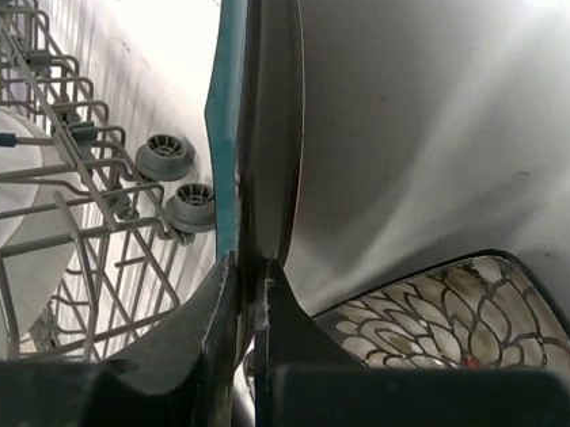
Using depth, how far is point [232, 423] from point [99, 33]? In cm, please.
~33.1 cm

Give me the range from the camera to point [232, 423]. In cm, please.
Approximately 35.1 cm.

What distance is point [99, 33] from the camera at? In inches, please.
Around 17.5 in.

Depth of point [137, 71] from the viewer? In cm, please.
39.9 cm, roughly.

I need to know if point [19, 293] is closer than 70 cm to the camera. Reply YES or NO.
YES

